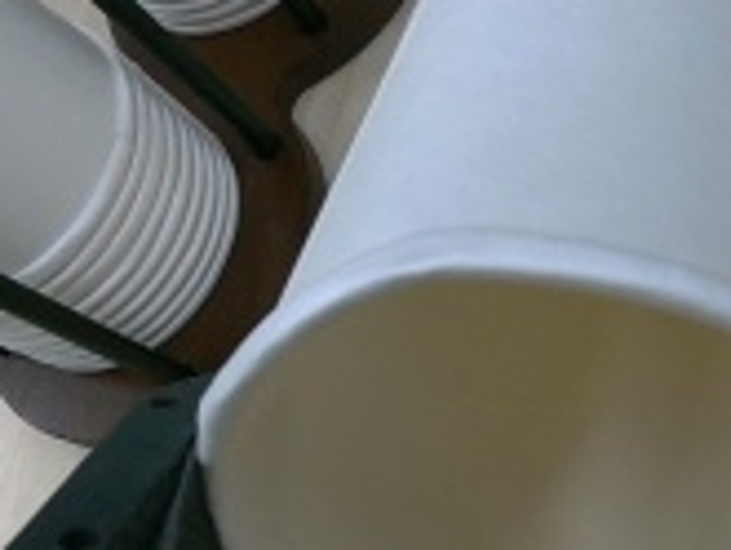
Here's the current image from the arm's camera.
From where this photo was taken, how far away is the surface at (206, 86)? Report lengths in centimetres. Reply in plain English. The surface at (206, 86) has a depth from the camera of 23.1 centimeters.
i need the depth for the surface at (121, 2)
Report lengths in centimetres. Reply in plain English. The surface at (121, 2) lies at roughly 20.9 centimeters from the camera.
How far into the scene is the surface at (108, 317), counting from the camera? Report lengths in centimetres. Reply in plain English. The range from the camera to the surface at (108, 317) is 22.7 centimeters.
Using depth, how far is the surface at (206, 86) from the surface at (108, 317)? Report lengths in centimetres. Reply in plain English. The distance of the surface at (206, 86) from the surface at (108, 317) is about 5.7 centimeters.
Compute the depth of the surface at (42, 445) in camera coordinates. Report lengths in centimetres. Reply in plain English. The depth of the surface at (42, 445) is 26.4 centimeters.
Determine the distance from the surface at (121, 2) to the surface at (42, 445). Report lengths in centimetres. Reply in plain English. From the surface at (121, 2) to the surface at (42, 445) it is 12.1 centimeters.
